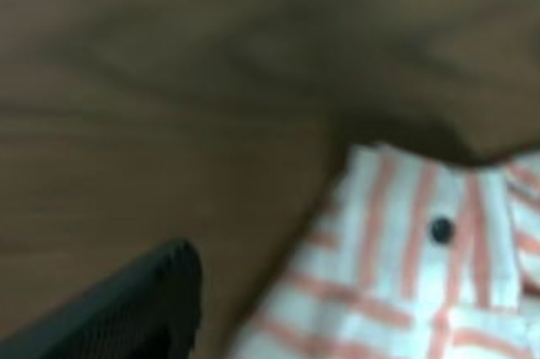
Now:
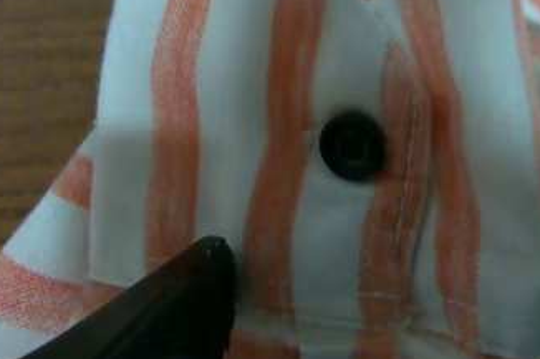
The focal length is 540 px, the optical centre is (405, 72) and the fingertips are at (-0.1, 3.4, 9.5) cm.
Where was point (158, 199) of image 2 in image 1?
[359, 251]
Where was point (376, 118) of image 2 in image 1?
[453, 221]
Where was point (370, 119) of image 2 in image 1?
[451, 221]
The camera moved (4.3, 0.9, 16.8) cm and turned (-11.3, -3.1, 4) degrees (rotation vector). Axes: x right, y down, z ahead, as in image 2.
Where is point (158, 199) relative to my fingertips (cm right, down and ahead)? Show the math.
Match in image 1: (359, 251)
Lens distortion: small
With the camera's turn undone = (359, 251) rotated by (11.3, 3.1, -4) degrees = (398, 140)
Parallax in x = 398 - 158 = 240 px
Pixels from centre = 398 - 405 = -7 px
Depth = (focal length · move right - pixels from centre · move ahead) / parallax = (540 · 4.3 - (-7) · 16.8) / 240 = (2322 - (-117.6)) / 240 = 2439.6 / 240 = 10.2 cm
Right of the camera = (x - centre x) · depth / focal length = (158 - 405) · 10.2 / 540 = -4.7 cm
Down from the camera = (y - centre y) · depth / focal length = (199 - 72) · 10.2 / 540 = 2.4 cm
From the fingertips = (right, down, depth) - fingertips = (-4.7, 2.4, 10.2) - (-0.1, 3.4, 9.5) = (-4.6, -1.0, 0.7) cm
Would the fingertips close on that exact spot? maybe
